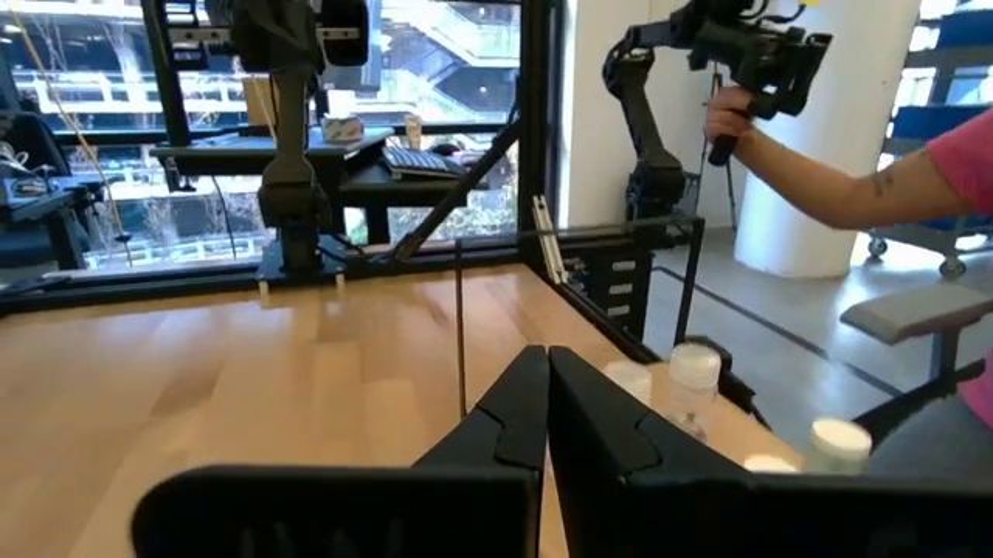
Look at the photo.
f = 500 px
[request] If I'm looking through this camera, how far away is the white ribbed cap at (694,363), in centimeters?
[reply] 33.7 cm.
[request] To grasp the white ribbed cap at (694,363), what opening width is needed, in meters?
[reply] 0.033 m.
